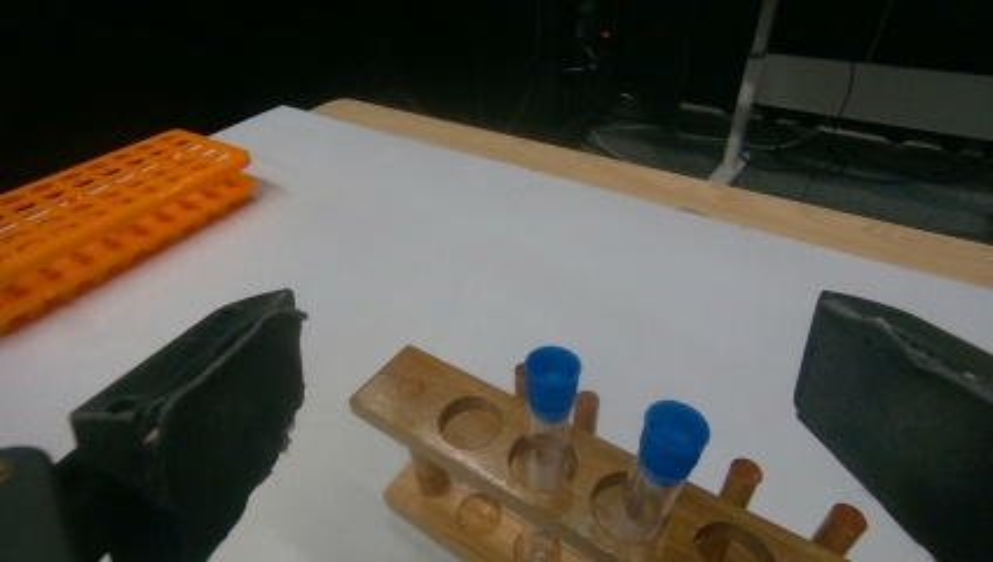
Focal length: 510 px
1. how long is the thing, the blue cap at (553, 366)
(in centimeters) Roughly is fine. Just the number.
2
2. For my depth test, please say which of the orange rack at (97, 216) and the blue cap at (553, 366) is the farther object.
orange rack
